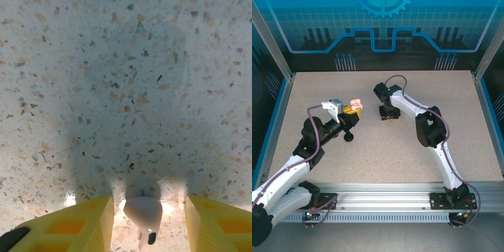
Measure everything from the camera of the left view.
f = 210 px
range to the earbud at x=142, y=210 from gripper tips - 0.9 cm
